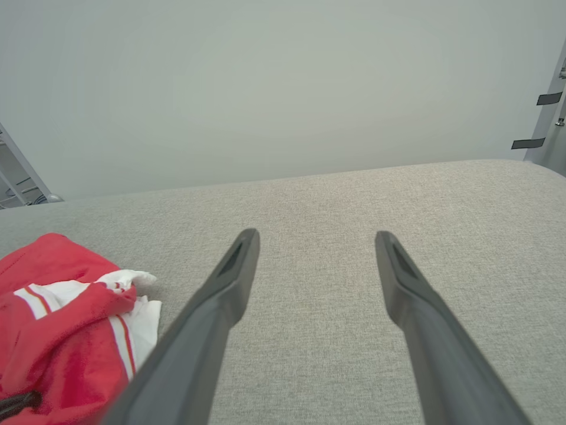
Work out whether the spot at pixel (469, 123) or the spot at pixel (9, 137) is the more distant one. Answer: The spot at pixel (9, 137)
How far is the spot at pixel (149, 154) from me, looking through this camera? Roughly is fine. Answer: About 27 inches
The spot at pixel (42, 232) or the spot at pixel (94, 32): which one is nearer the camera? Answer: The spot at pixel (42, 232)
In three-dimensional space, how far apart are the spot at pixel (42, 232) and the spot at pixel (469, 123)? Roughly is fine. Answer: About 30 inches
